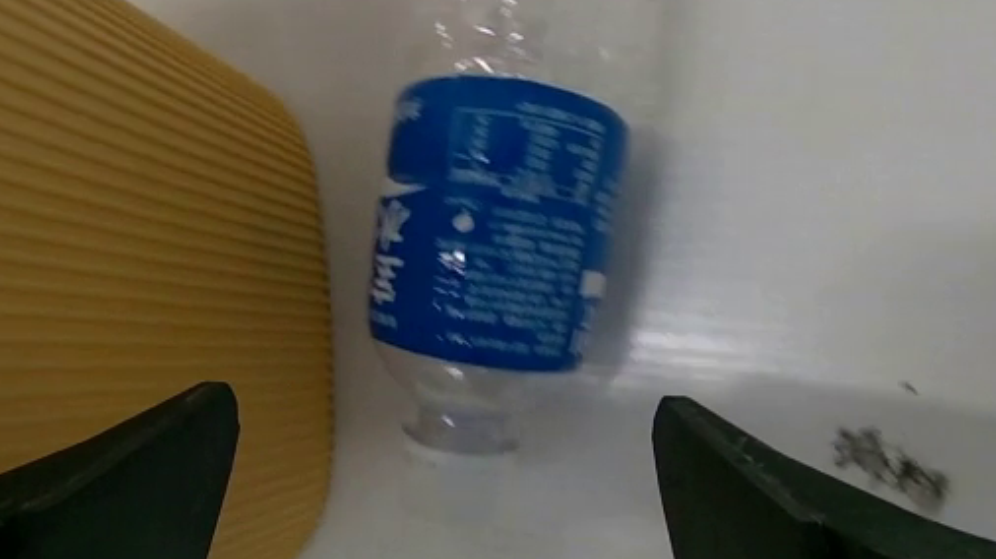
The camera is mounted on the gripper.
Query: Is the blue label within 0.04 m of the gripper's fingertips, taking the shortest straight path? Answer in JSON.
Result: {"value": false}
Query: Gripper needs to line up with the blue-labelled bottle. Right or left? Answer in JSON.
Result: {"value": "right"}
Query: Which direction on screen, down or up, brings the blue label to the blue-labelled bottle? Answer in JSON.
Result: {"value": "up"}
